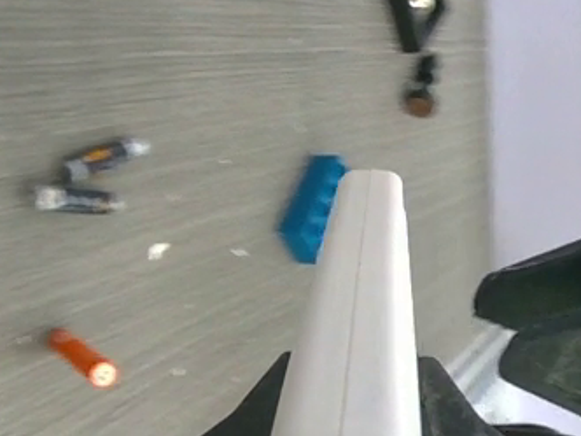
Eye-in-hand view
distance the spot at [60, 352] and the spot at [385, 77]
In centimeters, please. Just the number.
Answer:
35.0
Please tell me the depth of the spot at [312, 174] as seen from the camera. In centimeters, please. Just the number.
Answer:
47.8
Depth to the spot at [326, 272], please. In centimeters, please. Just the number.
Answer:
12.0
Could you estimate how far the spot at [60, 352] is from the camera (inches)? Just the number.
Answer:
12.4
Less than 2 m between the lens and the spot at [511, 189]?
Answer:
Yes
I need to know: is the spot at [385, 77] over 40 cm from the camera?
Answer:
Yes
